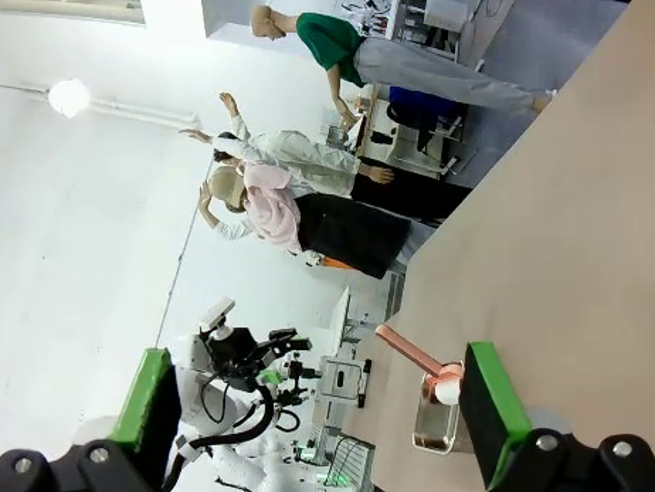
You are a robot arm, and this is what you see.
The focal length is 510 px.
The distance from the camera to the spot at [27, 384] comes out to 12.1 ft.
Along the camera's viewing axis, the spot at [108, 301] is 13.5 ft out.
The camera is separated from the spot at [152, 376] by 0.4 ft.
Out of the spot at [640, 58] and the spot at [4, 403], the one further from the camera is the spot at [4, 403].
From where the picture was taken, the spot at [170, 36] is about 12.4 ft away.
